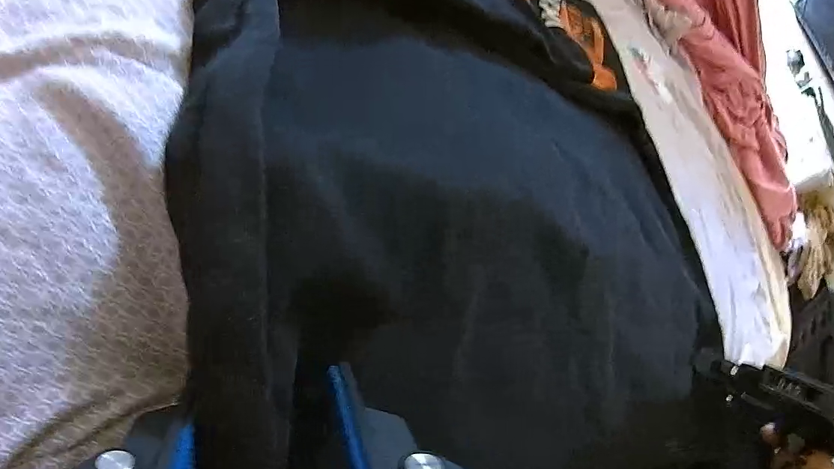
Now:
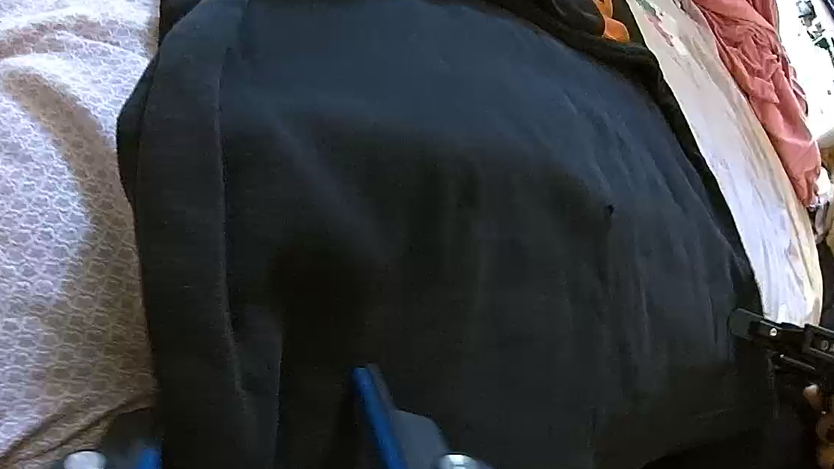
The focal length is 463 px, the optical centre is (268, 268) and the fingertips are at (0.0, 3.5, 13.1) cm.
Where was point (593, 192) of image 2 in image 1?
[571, 237]
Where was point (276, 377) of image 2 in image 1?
[290, 390]
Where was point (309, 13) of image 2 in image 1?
[329, 54]
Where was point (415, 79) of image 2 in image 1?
[422, 124]
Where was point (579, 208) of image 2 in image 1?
[558, 251]
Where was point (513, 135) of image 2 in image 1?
[506, 182]
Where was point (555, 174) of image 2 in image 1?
[539, 219]
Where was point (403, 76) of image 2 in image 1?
[412, 121]
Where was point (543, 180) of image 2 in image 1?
[529, 225]
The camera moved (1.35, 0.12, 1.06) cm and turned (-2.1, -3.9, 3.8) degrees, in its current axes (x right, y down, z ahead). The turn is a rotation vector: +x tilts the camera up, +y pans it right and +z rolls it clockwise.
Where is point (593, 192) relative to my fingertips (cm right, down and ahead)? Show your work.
Match in image 1: (571, 237)
Lens distortion: too large to triangulate
Depth ≈ 15.1 cm
Right of the camera ≈ 13.1 cm
Down from the camera ≈ -3.0 cm
Offset = (right, down, depth) - fingertips = (13.1, -3.0, 15.1) - (0.0, 3.5, 13.1) = (13.1, -6.5, 2.0) cm
Between the fingers? no
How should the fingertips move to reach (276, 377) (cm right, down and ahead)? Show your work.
Match in image 1: (290, 390)
Lens distortion: small
With the camera's turn undone = (290, 390) rotated by (2.1, 3.9, -3.8) degrees = (329, 370)
Shift in x = 329 - 276 = 53 px
Pixels from centre = 329 - 268 = 61 px
Depth = (focal length · move right - pixels from centre · move ahead) / shift = (463 · 1.35 - 61 · 1.06) / 53 = (625.05 - 64.66) / 53 = 560.39 / 53 = 10.6 cm
Right of the camera = (x - centre x) · depth / focal length = (276 - 268) · 10.6 / 463 = 0.2 cm
Down from the camera = (y - centre y) · depth / focal length = (377 - 268) · 10.6 / 463 = 2.5 cm
Offset = (right, down, depth) - fingertips = (0.2, 2.5, 10.6) - (0.0, 3.5, 13.1) = (0.2, -1.0, -2.5) cm
Between the fingers? maybe
